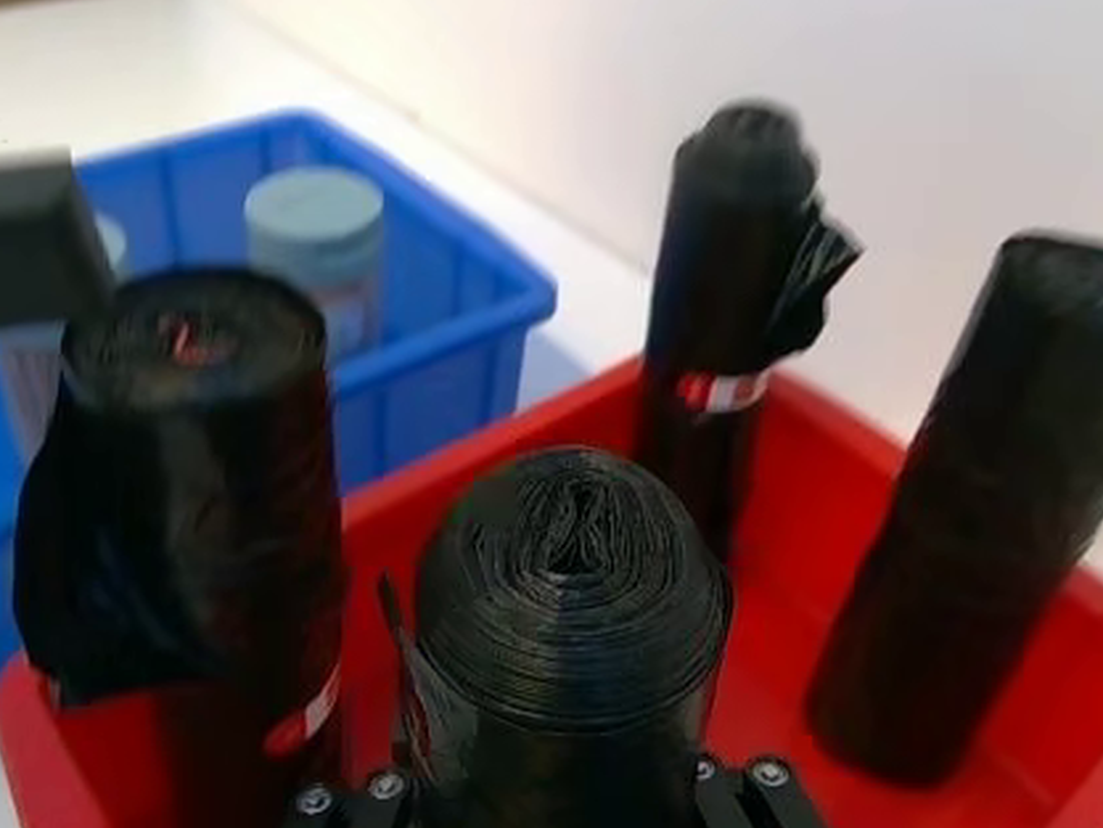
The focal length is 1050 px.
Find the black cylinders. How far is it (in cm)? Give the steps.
Position in the image: (741, 302)
Opposite edges: (652, 314), (813, 343)
Apparent size = √((813 − 652)² + (343 − 314)²) = 164 px
True size ≈ 4.4 cm
Depth = focal length × true size / apparent size = 1050 × 4.4 / 164 = 28.2 cm
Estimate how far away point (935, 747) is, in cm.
28.0
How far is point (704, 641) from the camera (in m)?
0.115
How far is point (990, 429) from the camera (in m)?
0.227
